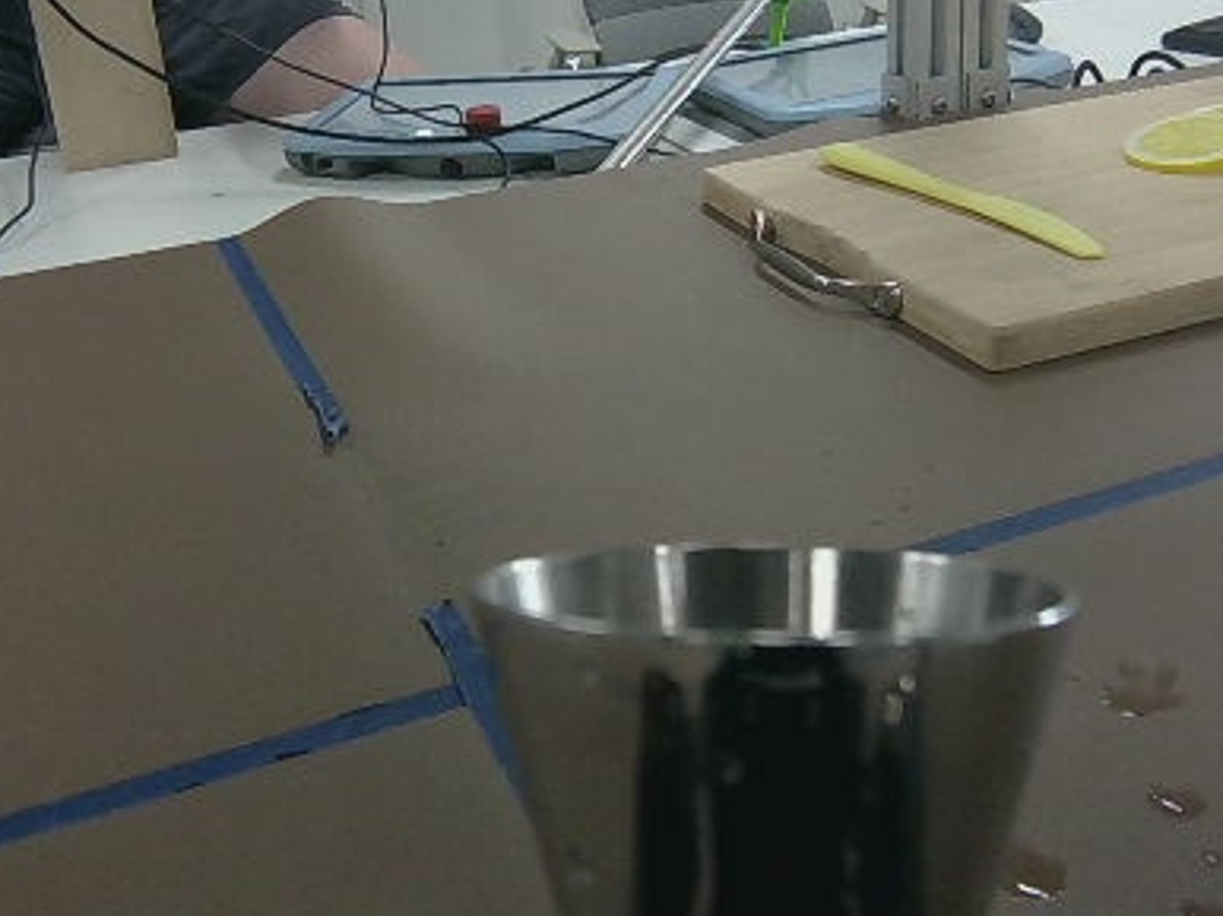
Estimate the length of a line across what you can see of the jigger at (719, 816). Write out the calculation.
Actual size ≈ 5.5 cm
Edge pixels: (530, 816), (1012, 816)
Size in pixels = 1012 − 530 = 482 px
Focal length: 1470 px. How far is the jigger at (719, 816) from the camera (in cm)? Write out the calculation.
Depth = focal length × actual size ÷ size in pixels = 1470 × 5.5 ÷ 482 = 16.8 cm
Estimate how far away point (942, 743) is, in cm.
15.9
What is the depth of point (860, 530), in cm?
41.6
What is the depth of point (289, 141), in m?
1.188
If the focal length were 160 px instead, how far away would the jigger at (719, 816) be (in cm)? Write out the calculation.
Depth = focal length × actual size ÷ size in pixels = 160 × 5.5 ÷ 482 = 1.8 cm
